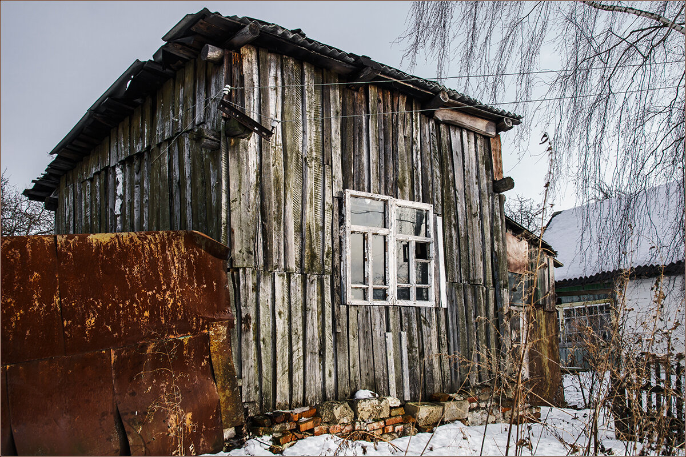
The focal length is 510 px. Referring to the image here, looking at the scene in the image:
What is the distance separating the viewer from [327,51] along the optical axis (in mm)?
5594

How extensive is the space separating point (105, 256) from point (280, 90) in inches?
107

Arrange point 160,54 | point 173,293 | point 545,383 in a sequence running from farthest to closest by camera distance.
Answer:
point 545,383 > point 160,54 > point 173,293

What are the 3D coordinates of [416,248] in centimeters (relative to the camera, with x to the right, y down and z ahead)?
(97, 26, 669)

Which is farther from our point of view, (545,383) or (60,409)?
(545,383)

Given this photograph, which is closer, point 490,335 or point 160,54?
point 160,54

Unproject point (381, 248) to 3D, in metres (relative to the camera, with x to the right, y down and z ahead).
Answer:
(0.47, 0.24, 6.20)

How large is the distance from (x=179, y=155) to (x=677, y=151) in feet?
16.1

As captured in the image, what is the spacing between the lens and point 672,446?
13.3 feet

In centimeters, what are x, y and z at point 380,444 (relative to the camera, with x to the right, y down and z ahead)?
(38, 222, 520)

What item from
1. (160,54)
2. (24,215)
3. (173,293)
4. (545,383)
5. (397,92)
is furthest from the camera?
(24,215)

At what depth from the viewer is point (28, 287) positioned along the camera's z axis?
345cm

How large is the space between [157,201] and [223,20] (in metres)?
2.46

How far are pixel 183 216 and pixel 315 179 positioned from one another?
5.02ft

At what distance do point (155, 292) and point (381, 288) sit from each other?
285 centimetres

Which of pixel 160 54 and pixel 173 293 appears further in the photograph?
pixel 160 54

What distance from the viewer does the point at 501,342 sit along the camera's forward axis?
24.1 ft

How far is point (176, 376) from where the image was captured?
3971mm

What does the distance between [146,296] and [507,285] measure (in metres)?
5.51

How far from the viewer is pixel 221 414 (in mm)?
4242

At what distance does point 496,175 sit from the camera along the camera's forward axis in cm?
785

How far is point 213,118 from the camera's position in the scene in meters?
5.27

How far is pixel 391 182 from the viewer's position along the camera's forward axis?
6.44m
